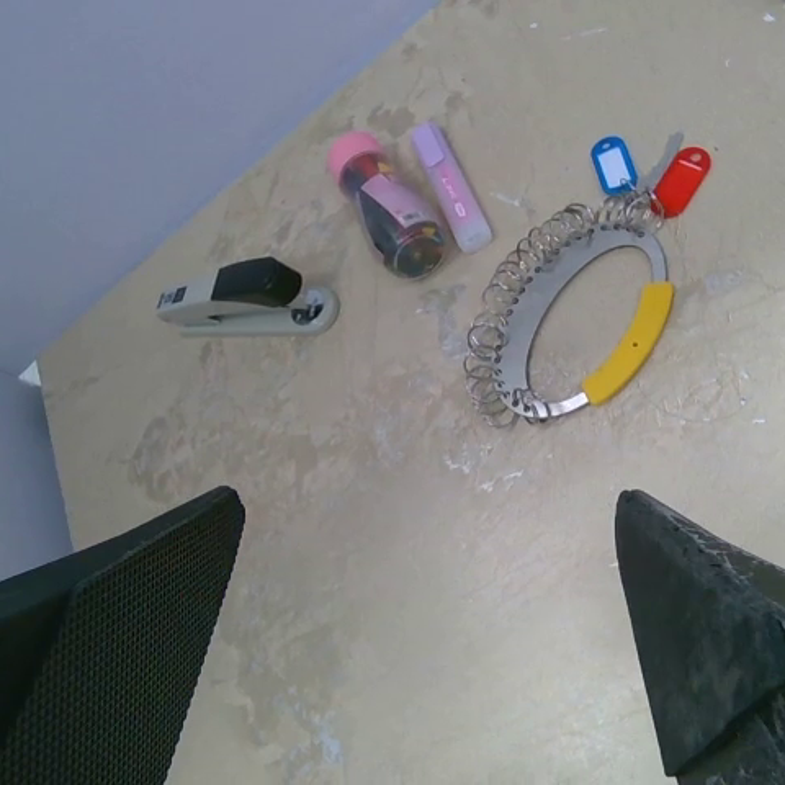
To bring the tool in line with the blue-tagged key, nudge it right.
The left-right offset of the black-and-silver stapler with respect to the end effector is 14 centimetres left.
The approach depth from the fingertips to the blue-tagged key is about 30 centimetres.
